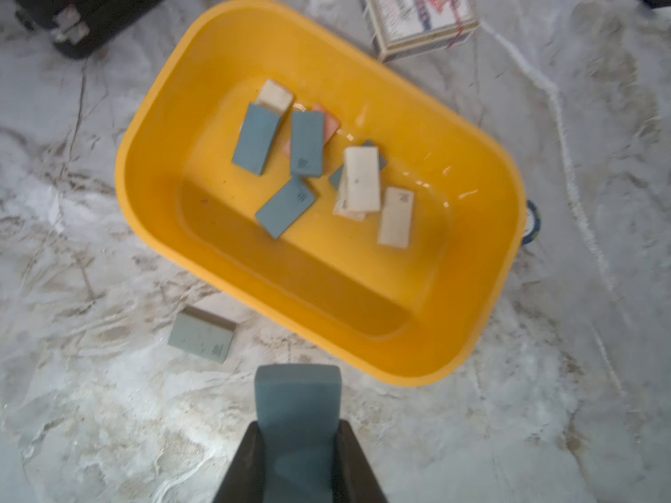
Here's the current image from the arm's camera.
I'd like to know the width of the blue eraser at (259, 127). In m, please. Format: JSON
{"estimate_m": 0.025}
